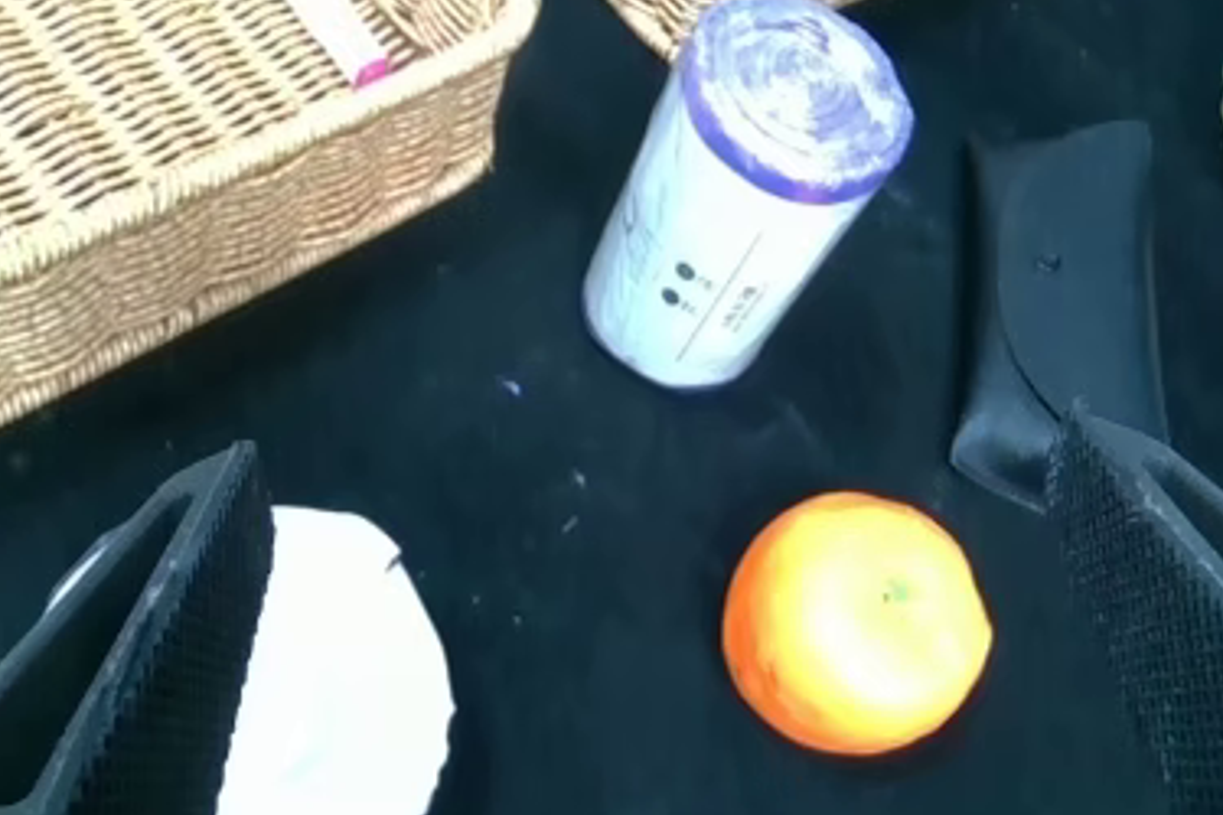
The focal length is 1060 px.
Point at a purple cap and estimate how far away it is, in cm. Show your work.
Position in the image: (800, 112)
Edge pixels: (692, 29), (896, 165)
Span in pixels = sqrt((896 - 692)**2 + (165 - 29)**2) = 245 px
Actual span ~ 6.2 cm
Depth = focal length * actual span / span in pixels = 1060 * 6.2 / 245 = 26.8 cm
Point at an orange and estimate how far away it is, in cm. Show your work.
Position in the image: (859, 627)
Edge pixels: (739, 567), (972, 684)
Span in pixels = sqrt((972 - 739)**2 + (684 - 567)**2) = 261 px
Actual span ~ 7.1 cm
Depth = focal length * actual span / span in pixels = 1060 * 7.1 / 261 = 28.8 cm
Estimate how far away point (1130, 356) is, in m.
0.376
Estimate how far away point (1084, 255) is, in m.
0.391
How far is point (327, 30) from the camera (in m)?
0.360
